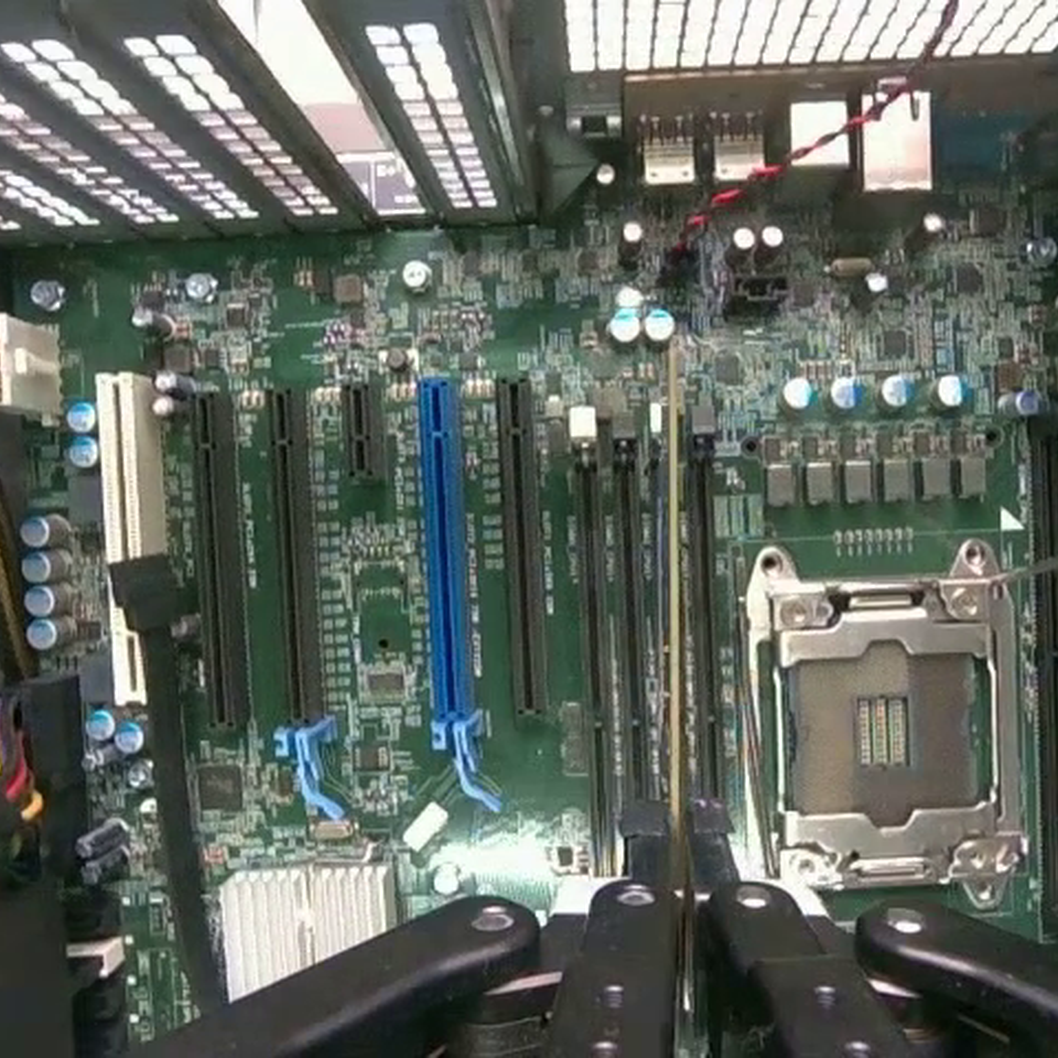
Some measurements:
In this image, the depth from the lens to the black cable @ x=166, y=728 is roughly 22.8 centimetres.
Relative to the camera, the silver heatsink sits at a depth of 23.2 centimetres.
